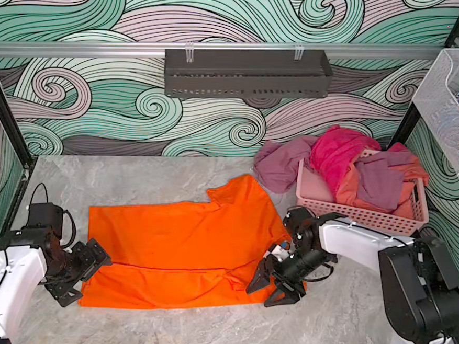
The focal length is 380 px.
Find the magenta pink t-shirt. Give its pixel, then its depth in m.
(335, 151), 1.089 m
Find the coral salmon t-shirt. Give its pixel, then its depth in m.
(413, 174), 1.086 m
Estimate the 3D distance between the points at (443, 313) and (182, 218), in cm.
69.1
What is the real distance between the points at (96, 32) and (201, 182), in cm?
51.4
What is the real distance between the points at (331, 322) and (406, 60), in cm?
71.0
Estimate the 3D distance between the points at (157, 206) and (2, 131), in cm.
51.5
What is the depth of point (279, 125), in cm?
119.0
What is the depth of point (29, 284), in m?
0.546
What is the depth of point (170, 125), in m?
1.184
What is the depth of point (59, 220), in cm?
72.6
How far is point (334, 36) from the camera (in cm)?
96.4
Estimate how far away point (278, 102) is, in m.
1.127
